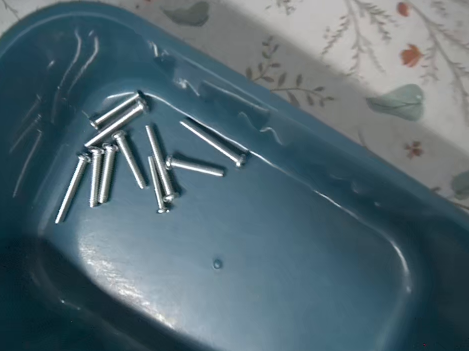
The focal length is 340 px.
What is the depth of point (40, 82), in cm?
16.3
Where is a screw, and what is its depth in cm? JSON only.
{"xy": [83, 158], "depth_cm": 19.6}
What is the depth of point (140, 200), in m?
0.20
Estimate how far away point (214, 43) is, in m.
0.20
